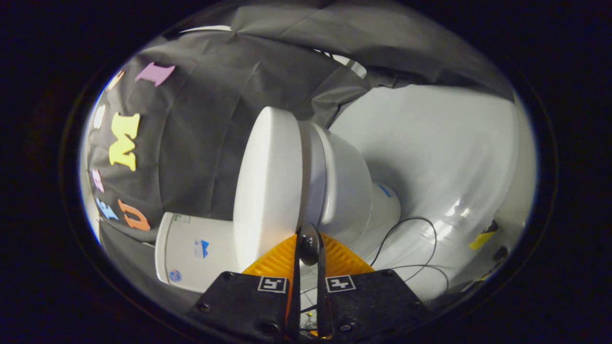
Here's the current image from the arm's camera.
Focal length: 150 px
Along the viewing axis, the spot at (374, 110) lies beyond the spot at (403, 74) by 272 millimetres.
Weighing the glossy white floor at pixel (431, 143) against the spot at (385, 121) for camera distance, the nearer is the glossy white floor at pixel (431, 143).
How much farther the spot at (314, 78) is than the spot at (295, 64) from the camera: 106 millimetres.
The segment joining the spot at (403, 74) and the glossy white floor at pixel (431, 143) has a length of 439 millimetres.
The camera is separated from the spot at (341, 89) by 867 millimetres.
